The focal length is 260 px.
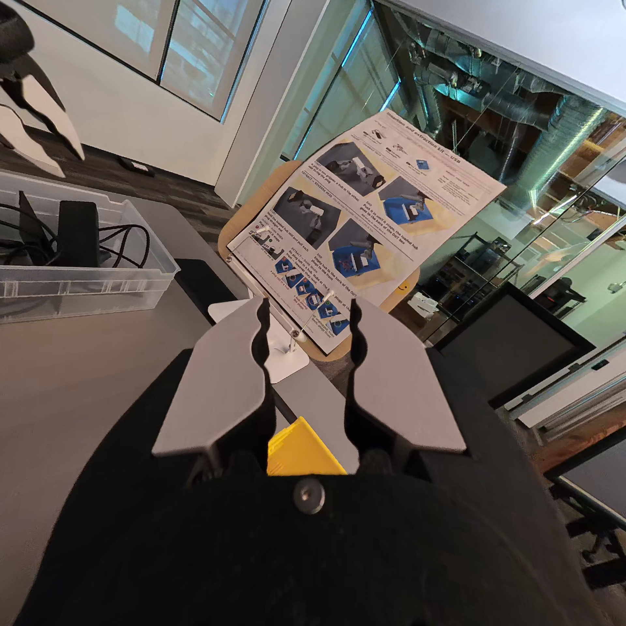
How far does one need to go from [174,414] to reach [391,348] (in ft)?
0.231

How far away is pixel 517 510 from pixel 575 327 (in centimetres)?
517.9

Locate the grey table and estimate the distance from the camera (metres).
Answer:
(67, 365), 0.336 metres

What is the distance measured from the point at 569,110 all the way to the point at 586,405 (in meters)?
3.289

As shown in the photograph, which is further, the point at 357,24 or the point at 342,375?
the point at 357,24

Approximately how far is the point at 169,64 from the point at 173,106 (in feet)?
0.992

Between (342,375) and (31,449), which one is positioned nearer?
(31,449)

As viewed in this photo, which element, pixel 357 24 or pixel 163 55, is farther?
pixel 357 24

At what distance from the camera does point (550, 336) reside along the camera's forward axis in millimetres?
660

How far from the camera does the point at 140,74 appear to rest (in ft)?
7.352

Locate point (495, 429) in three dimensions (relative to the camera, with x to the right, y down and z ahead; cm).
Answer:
(4.6, 3.0, 6.7)

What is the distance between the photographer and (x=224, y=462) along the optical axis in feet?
0.215

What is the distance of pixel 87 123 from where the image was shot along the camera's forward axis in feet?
7.204

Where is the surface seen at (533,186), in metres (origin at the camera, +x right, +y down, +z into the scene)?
(3.967, -2.263, 4.717)

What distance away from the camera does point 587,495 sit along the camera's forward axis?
568 mm

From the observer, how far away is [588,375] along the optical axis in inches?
116.96

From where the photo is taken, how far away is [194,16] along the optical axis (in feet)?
7.390

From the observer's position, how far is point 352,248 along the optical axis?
436mm
